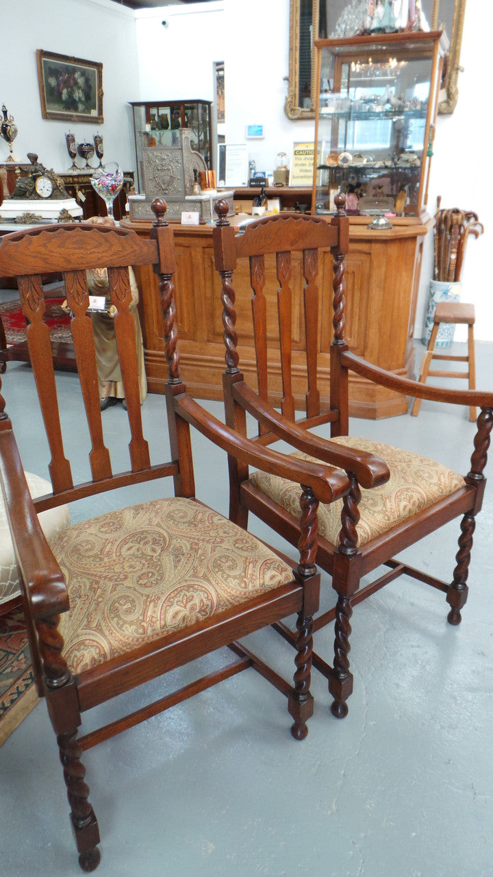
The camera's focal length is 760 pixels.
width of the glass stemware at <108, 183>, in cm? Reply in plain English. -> The real-world width of the glass stemware at <108, 183> is close to 14.4 centimetres.
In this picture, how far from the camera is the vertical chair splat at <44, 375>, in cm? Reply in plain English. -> The estimated depth of the vertical chair splat at <44, 375> from the camera is 174.1 centimetres.
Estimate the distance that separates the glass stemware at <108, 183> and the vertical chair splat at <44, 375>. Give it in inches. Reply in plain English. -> The direct distance between the glass stemware at <108, 183> and the vertical chair splat at <44, 375> works out to 81.9 inches.
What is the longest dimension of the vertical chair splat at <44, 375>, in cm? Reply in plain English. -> At full length, the vertical chair splat at <44, 375> measures close to 49.3 centimetres.
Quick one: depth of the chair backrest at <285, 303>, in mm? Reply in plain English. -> From the viewpoint of this photo, the chair backrest at <285, 303> is 2012 millimetres away.
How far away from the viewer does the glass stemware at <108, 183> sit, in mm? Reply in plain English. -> The range from the camera to the glass stemware at <108, 183> is 3533 millimetres.
